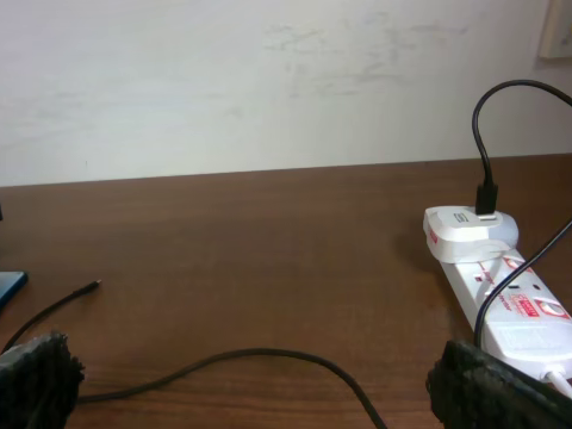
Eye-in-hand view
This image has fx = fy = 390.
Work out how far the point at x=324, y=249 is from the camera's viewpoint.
42.9 cm or so.
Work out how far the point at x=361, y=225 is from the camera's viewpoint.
46.7 cm or so.
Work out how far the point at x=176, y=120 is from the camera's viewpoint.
59.5 cm or so.
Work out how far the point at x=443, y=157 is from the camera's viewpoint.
62.2 cm or so.
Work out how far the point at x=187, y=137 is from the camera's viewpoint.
60.8 cm or so.
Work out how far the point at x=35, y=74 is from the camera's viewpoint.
55.9 cm or so.
